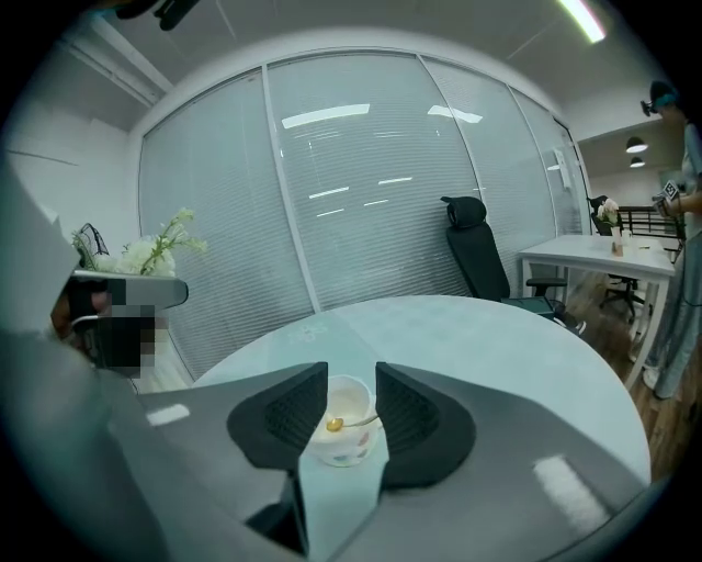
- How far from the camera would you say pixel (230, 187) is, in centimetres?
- Pixel (230, 187) sits 67.4 centimetres from the camera.
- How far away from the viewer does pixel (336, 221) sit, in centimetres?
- The depth of pixel (336, 221) is 75.0 centimetres.
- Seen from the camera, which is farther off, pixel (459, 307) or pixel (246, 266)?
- Of the pair pixel (459, 307) and pixel (246, 266), the one farther out is pixel (246, 266).
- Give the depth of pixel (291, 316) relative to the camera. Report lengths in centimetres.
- Pixel (291, 316) sits 80.3 centimetres from the camera.
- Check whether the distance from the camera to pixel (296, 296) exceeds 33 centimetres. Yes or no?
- yes
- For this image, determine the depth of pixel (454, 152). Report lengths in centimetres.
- The camera is separated from pixel (454, 152) by 73.3 centimetres.
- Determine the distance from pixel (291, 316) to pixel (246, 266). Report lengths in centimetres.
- The Euclidean distance from pixel (291, 316) to pixel (246, 266) measures 34.1 centimetres.
